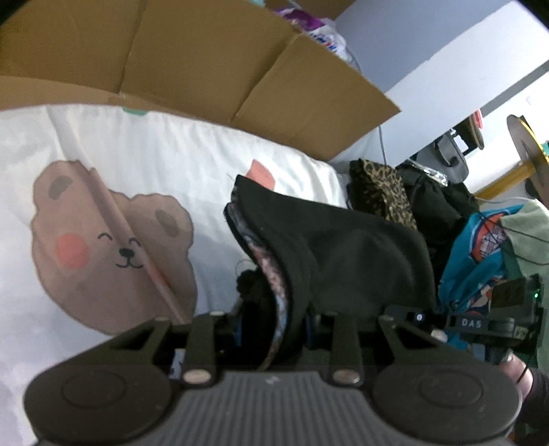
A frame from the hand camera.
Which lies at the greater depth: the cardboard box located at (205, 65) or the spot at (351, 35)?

The spot at (351, 35)

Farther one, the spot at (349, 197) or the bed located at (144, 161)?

The spot at (349, 197)

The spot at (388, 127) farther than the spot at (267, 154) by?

Roughly 6.5cm

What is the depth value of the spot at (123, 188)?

Roughly 25.1cm

